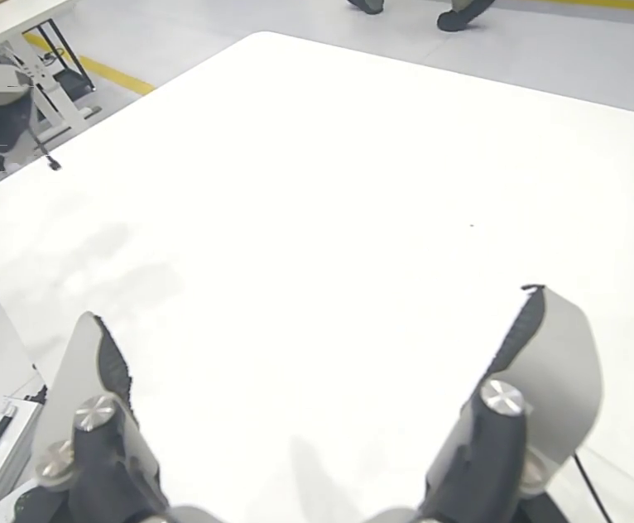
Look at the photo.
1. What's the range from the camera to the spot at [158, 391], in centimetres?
28.4
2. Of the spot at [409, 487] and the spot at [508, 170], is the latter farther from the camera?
yes
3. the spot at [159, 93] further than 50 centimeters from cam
yes
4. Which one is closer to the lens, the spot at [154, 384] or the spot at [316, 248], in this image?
spot at [154, 384]
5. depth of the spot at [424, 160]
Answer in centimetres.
41.4
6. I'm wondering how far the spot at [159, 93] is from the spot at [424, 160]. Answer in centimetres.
45.2
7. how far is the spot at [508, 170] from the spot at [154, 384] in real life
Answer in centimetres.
38.2
